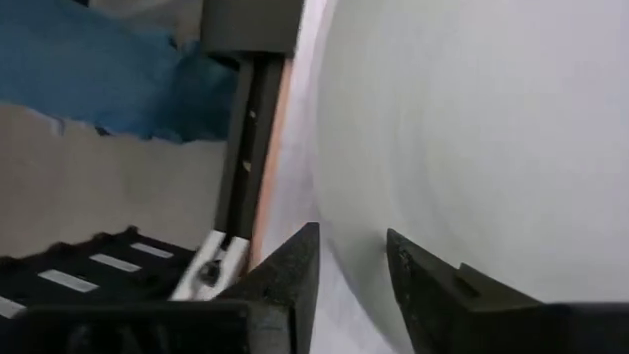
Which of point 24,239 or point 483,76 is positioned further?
point 24,239

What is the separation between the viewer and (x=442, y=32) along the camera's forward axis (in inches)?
4.37

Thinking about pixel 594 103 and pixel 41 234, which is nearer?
pixel 594 103

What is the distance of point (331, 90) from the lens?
0.108 meters

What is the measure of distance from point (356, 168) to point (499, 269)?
0.204ft

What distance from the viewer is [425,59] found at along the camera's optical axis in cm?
11.3

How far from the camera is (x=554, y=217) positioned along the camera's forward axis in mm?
108

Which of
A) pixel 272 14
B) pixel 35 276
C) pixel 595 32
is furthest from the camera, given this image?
pixel 35 276

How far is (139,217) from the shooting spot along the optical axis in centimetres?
99.7

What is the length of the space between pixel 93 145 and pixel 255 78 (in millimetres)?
1128

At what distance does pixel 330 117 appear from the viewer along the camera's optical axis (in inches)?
4.29

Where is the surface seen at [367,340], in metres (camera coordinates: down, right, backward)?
(0.064, 0.021, -0.125)

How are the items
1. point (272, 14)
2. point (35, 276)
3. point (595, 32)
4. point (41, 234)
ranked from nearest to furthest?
point (595, 32) → point (272, 14) → point (35, 276) → point (41, 234)

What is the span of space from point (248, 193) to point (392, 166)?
6.1cm

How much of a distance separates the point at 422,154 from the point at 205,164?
0.891 meters

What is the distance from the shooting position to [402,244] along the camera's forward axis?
0.088 meters

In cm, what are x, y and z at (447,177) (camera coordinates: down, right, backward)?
(0.0, 4.7, -11.5)

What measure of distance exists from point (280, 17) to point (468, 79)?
2.97 inches

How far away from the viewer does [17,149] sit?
1105 mm

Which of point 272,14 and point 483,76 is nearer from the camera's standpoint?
point 483,76

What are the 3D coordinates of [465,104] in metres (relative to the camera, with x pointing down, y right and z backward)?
(-0.025, 0.052, -0.111)

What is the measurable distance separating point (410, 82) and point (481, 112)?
0.026m

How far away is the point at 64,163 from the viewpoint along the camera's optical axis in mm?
1062
